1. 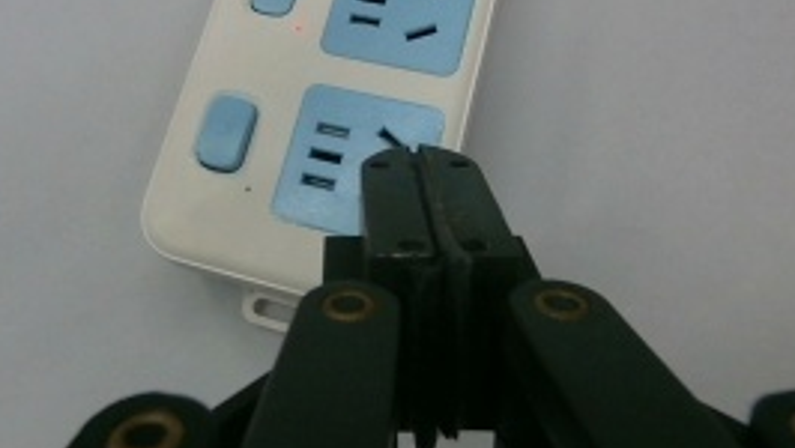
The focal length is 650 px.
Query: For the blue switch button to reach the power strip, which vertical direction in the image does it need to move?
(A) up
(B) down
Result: A
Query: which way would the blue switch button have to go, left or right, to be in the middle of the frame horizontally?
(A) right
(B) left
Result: A
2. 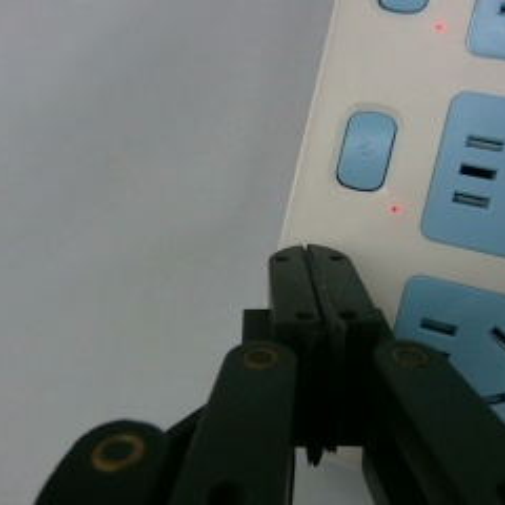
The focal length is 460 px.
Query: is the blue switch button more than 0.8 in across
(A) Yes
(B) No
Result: B
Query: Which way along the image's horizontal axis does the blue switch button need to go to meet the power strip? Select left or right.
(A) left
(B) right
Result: B
